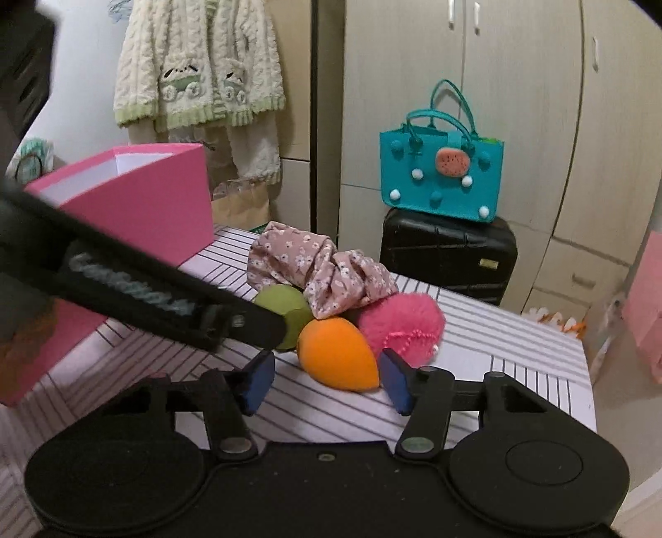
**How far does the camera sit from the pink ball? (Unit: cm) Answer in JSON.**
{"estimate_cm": 17.5}

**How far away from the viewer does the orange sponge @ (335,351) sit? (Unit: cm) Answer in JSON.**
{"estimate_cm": 16.2}

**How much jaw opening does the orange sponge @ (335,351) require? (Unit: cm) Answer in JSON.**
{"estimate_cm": 4.2}

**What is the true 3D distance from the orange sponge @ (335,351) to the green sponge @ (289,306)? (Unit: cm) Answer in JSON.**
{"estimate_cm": 4.2}

